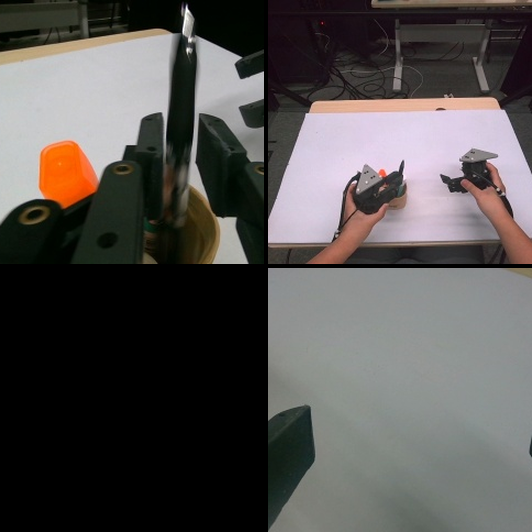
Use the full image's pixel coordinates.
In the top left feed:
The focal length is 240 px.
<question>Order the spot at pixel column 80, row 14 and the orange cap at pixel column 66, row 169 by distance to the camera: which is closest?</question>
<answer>The orange cap at pixel column 66, row 169 is closest.</answer>
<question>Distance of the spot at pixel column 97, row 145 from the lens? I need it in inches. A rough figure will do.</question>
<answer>The depth is 11 in.</answer>
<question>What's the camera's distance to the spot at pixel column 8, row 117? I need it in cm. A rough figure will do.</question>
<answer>31 cm.</answer>
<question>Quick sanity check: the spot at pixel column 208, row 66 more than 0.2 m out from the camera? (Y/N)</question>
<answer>Y</answer>
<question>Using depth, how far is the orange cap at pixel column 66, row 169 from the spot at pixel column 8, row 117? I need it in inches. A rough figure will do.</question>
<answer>Around 10 in.</answer>
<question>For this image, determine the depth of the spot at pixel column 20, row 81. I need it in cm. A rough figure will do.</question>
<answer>Somewhere near 37 cm.</answer>
